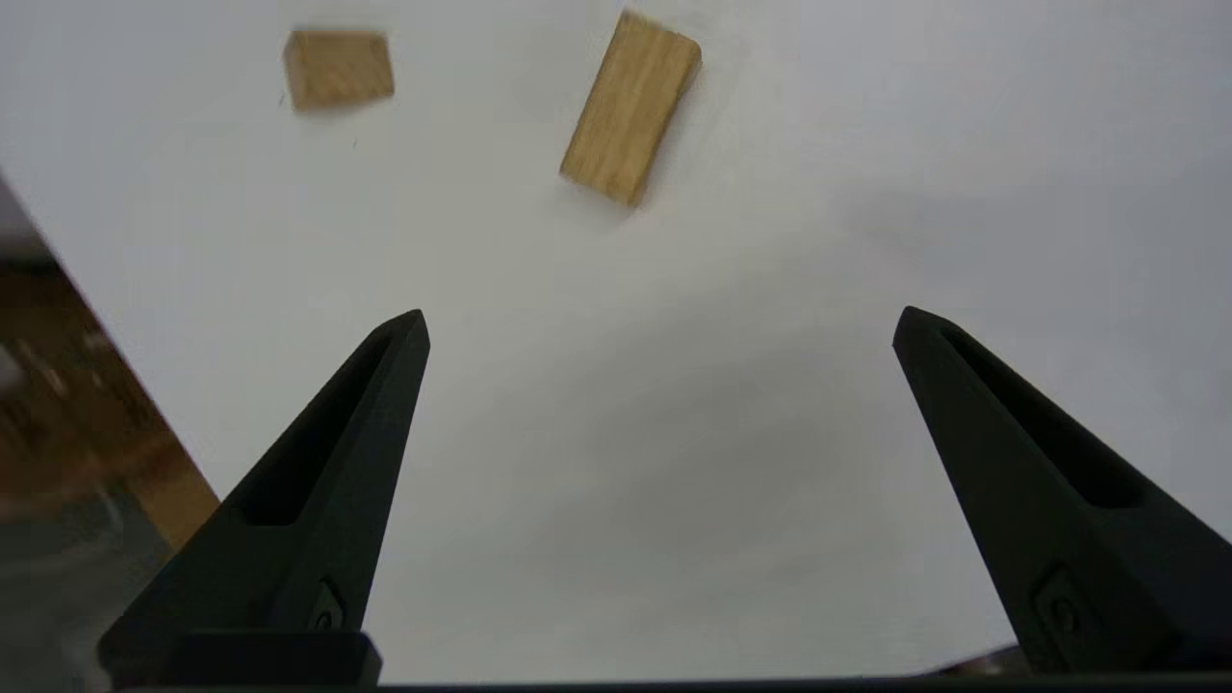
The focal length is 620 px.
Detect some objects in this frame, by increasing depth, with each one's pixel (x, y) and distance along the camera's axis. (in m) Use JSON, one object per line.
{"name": "wooden block", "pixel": [646, 67], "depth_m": 0.212}
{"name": "wooden block", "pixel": [324, 68], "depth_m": 0.242}

